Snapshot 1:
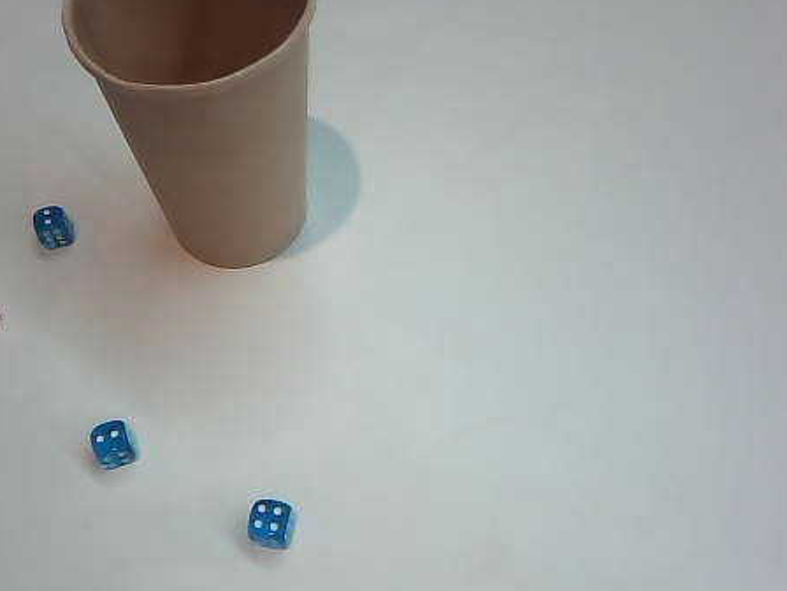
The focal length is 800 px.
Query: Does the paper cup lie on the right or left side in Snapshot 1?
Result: Left
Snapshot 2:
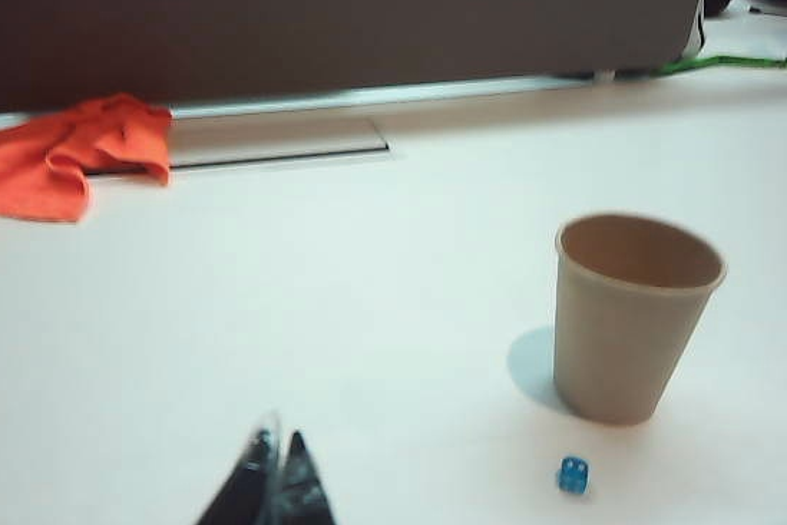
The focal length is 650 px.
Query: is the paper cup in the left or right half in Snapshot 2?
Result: Right
